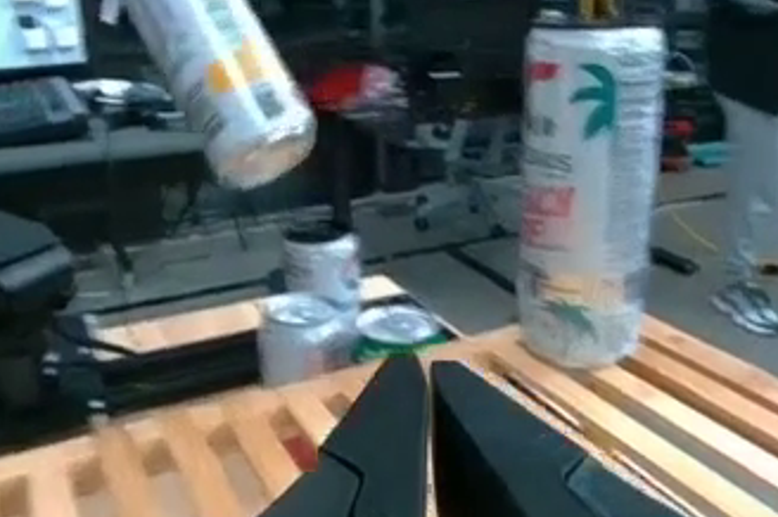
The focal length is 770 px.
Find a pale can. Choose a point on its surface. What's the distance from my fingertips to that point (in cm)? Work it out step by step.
Where the fingertips would meet: pixel (444, 384), depth ≈ 10.9 cm
Pale can: pixel (209, 39), depth ≈ 39.3 cm
Ahead = object depth − fingertip depth = 39.3 − 10.9 = 28.4 cm
Right of the fingertips ≈ -9.3 cm
Down from the fingertips ≈ -12.8 cm
Distance = √(ahead² + right² + down²) = √(28.4² + (-9.3)² + (-12.8)²) = 32.5 cm
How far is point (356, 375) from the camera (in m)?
0.37
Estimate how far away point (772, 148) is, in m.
2.46
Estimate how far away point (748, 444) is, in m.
0.30
